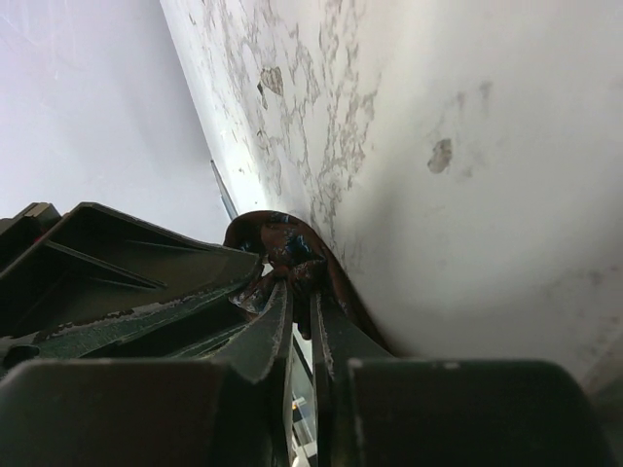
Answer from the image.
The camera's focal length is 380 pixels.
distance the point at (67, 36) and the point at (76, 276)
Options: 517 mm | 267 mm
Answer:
517 mm
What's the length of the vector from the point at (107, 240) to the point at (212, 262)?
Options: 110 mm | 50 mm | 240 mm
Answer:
50 mm
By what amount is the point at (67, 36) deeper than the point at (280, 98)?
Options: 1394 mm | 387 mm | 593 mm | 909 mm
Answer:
387 mm
